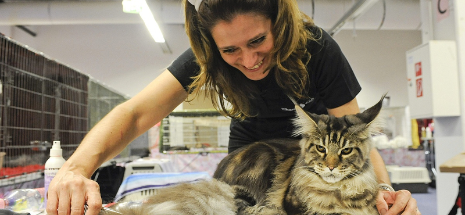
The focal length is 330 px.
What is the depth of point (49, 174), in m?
1.161
